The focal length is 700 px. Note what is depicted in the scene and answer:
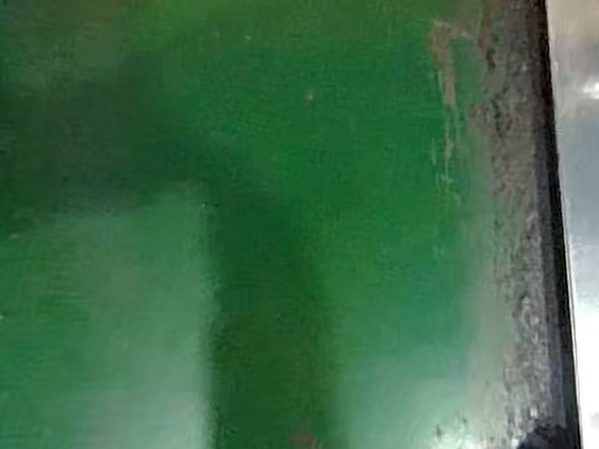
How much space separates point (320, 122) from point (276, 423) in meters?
0.25

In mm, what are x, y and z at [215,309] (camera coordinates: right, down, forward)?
(-67, 69, 611)

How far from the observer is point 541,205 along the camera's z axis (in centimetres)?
59.8

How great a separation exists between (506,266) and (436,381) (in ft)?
0.38

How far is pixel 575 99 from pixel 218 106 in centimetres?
30.3

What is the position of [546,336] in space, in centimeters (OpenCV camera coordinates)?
(21.6, 10.0, 60.4)

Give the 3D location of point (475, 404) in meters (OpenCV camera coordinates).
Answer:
(0.153, 0.157, 0.612)

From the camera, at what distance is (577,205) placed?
0.58 meters

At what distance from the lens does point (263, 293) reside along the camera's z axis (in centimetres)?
61.1

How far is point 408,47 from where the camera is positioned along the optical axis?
59.2cm

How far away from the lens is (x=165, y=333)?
0.62 m

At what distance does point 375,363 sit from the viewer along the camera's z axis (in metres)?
0.61

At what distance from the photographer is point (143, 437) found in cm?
61.6

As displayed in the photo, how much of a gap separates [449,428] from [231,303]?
0.21 metres

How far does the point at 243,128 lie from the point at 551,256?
29.0cm

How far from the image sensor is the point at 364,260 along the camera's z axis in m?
0.60

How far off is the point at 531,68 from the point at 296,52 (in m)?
0.21

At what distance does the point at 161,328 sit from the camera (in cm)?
61.7
